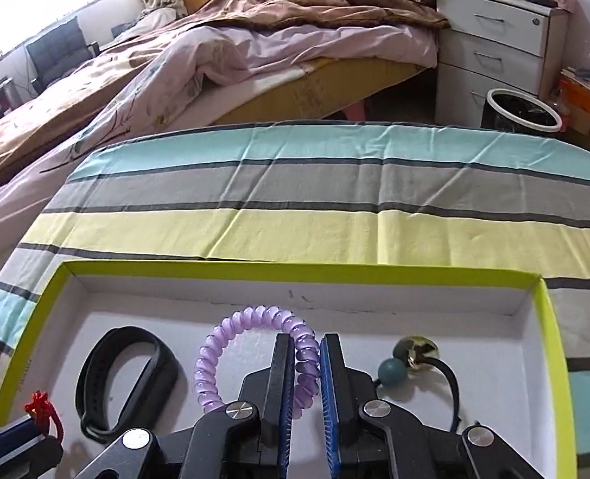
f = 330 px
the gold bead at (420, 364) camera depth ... 13 centimetres
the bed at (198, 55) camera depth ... 61 centimetres
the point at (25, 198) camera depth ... 47 centimetres
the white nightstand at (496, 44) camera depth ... 77 centimetres
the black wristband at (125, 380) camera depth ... 15 centimetres
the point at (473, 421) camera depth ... 11 centimetres
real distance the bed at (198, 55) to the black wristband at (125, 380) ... 66 centimetres
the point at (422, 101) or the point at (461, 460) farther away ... The point at (422, 101)
